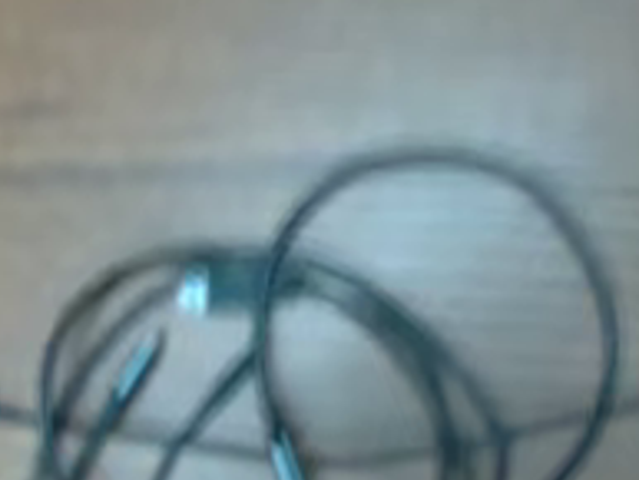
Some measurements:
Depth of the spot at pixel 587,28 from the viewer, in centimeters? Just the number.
43.7
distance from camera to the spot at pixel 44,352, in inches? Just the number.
17.1
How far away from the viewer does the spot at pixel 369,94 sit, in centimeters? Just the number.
43.8
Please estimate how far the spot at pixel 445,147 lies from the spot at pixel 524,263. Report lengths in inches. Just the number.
2.2
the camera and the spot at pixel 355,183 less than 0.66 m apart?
Yes
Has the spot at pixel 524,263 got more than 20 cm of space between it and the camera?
Yes
